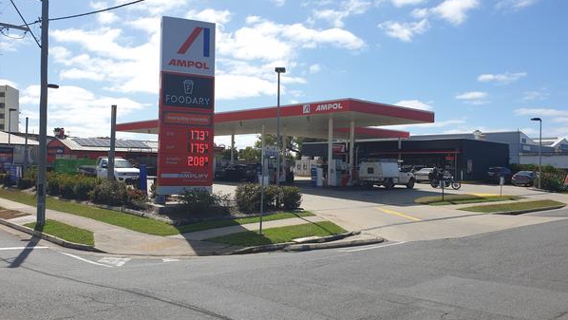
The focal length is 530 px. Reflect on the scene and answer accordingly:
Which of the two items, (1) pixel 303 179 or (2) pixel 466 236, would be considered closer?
(2) pixel 466 236

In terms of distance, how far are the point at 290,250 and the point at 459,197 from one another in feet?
60.1

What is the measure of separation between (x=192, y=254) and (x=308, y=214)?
7.65 m

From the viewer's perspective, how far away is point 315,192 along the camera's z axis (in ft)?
107

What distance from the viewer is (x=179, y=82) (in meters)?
19.0

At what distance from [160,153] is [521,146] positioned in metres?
67.4

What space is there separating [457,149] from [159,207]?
1527 inches

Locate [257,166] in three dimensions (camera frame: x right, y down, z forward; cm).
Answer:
(-205, 52, 4140)

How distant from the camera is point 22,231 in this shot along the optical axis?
1725 cm

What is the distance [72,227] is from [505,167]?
48.6 m

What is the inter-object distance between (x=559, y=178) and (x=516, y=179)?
5183mm

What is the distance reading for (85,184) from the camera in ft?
79.3

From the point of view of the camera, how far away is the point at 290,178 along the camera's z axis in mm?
41704

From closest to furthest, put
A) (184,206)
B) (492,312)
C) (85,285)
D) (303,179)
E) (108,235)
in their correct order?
1. (492,312)
2. (85,285)
3. (108,235)
4. (184,206)
5. (303,179)

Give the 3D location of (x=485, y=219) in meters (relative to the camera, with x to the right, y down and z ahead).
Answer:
(8.06, 2.39, 21.10)

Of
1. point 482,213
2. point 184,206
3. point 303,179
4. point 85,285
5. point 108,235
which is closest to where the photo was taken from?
point 85,285

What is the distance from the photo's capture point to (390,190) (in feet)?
116

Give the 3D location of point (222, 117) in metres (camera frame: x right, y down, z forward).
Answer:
(-4.97, -3.47, 42.63)

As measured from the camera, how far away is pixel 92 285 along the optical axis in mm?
8602

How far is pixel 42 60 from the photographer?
721 inches

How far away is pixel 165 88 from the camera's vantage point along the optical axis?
61.4 feet

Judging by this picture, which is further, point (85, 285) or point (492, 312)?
point (85, 285)

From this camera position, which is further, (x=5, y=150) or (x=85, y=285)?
(x=5, y=150)
